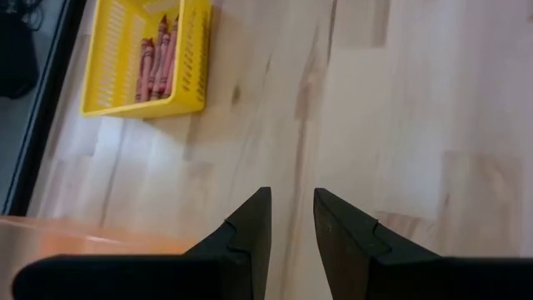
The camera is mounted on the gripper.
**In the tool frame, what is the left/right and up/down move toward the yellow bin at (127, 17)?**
168 mm to the left / 94 mm up

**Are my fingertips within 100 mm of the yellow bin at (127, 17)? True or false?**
false

